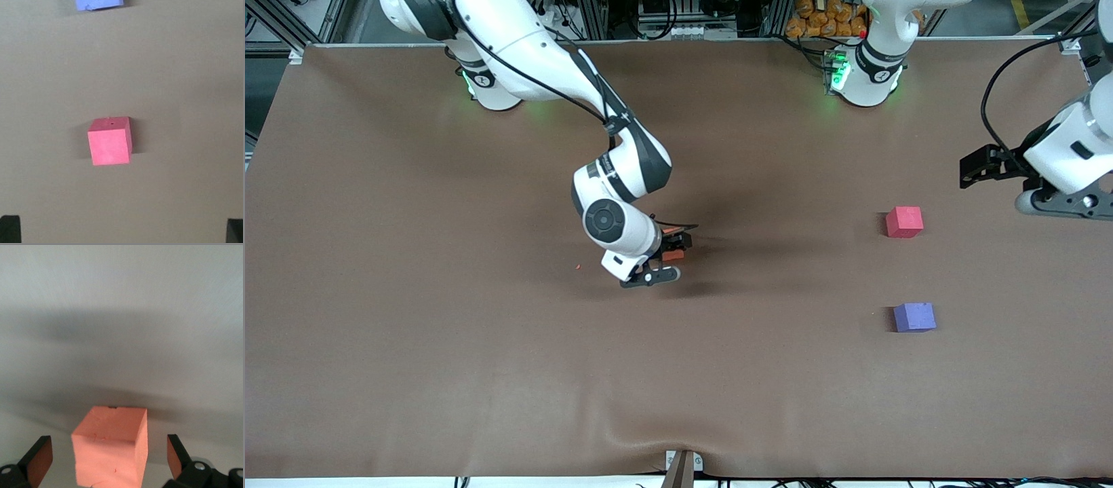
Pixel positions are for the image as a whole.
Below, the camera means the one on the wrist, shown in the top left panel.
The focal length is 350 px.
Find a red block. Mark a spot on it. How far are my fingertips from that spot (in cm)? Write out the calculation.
Where the fingertips would meet: at (124, 238), depth ~ 16.4 cm
Red block: at (111, 142), depth ~ 55.1 cm
Ahead = object depth - fingertip depth = 55.1 - 16.4 = 38.7 cm
Right of the fingertips ~ -4.4 cm
Down from the fingertips ~ -0.5 cm
Straight-line distance = sqrt(ahead**2 + right**2 + down**2) = sqrt(38.7**2 + (-4.4)**2 + (-0.5)**2) = 39.0 cm
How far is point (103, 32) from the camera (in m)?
0.56
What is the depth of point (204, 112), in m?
0.59
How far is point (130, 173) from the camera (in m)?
0.63
